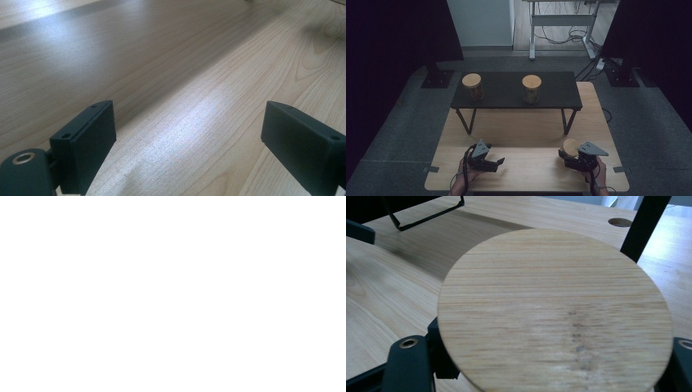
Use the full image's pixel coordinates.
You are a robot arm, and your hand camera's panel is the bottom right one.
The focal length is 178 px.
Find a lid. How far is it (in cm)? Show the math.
Location: (556, 313)
Edges: (437, 310), (668, 310)
Apparent size = 668 - 437 = 231 px
True size ≈ 8.8 cm
Depth = focal length · true size / apparent size = 178 · 8.8 / 231 = 6.8 cm
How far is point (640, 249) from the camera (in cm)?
14.3
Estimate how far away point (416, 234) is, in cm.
38.9
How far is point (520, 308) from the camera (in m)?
0.067
